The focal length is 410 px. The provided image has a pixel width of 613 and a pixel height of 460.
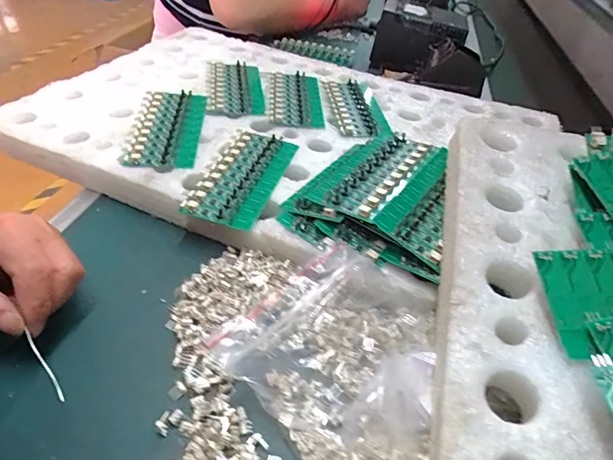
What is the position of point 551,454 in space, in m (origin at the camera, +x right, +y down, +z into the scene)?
(0.113, 0.103, 0.187)

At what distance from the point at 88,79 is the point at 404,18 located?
1.554 ft

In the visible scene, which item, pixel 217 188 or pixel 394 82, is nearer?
pixel 217 188

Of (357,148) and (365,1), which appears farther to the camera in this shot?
(365,1)

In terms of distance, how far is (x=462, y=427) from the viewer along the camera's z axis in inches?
7.80

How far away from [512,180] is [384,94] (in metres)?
0.28

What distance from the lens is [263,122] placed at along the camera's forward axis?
0.46 m

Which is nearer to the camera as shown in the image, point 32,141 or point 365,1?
point 32,141

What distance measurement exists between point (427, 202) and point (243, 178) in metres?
0.16

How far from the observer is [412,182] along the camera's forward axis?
1.131 ft

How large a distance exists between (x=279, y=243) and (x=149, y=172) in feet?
0.46

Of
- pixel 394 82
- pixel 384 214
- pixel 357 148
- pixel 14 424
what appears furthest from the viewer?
pixel 394 82

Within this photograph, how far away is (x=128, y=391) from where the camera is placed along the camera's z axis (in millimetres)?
260

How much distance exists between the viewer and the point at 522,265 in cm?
25.5

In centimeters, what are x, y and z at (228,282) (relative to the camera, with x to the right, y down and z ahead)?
(-6.0, 4.0, 31.2)

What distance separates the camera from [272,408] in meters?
0.25

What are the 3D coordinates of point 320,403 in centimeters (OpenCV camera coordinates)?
(0.9, 11.0, 25.8)

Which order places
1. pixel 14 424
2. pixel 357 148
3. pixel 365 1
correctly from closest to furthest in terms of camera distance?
pixel 14 424
pixel 357 148
pixel 365 1

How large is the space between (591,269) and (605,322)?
1.29 inches

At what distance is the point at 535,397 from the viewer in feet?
0.68

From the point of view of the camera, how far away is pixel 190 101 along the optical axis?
1.504 feet

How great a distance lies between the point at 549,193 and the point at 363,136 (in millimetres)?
207

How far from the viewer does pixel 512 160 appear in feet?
1.05
